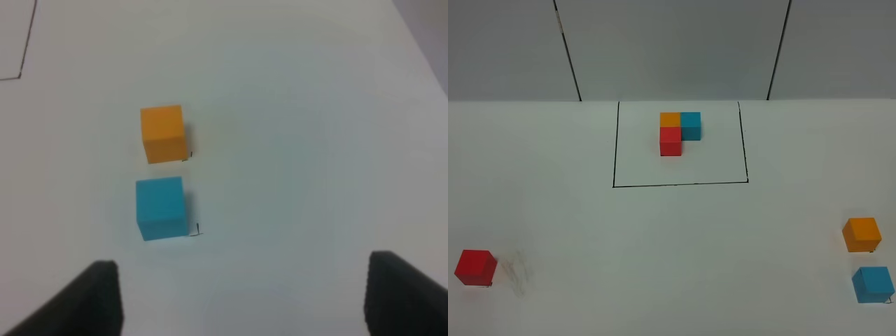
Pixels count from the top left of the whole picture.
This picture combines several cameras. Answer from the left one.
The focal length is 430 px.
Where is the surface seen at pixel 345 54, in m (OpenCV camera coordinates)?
(0.147, -0.140, 0.526)

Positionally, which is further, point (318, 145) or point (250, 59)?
point (250, 59)

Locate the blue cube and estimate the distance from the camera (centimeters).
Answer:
[162,208], 36.0 centimeters

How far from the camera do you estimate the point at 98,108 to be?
18.69 inches

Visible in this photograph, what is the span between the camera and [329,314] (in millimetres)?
348

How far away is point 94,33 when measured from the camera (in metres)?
0.547

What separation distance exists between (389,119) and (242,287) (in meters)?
0.249

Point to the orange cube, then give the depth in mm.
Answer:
[163, 134], 403 mm

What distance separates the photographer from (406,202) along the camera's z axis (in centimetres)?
40.8

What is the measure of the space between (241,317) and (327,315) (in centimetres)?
7.0

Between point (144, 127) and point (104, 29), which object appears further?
point (104, 29)

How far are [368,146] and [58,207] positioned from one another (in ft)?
1.034

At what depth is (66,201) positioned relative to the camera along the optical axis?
408 millimetres

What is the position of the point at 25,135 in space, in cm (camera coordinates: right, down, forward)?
(-21.0, -3.5, 45.3)

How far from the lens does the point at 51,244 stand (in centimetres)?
38.3

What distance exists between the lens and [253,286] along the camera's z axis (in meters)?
0.362

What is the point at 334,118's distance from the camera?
46.8 centimetres

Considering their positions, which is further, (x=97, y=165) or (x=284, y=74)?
(x=284, y=74)

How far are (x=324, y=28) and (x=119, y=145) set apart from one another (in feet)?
1.004
